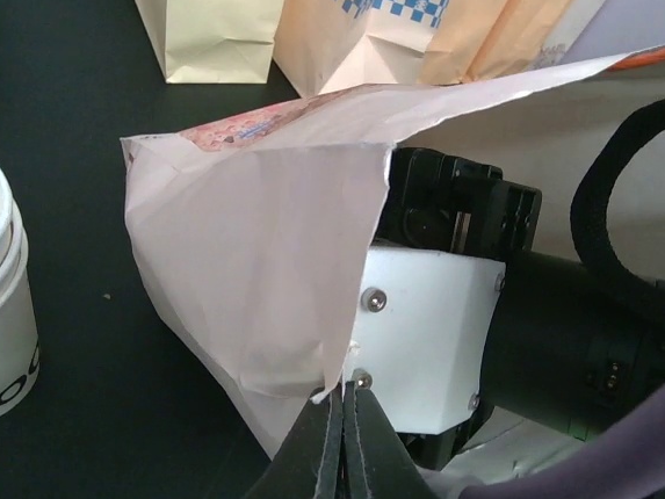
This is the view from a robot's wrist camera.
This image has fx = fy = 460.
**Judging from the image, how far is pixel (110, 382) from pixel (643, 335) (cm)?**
27.4 cm

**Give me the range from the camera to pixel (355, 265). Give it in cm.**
8.8 cm

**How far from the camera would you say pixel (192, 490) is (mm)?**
254 mm

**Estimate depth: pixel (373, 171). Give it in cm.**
8.3 cm

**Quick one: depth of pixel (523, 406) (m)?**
0.140 m

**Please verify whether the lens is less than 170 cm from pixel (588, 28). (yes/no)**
yes

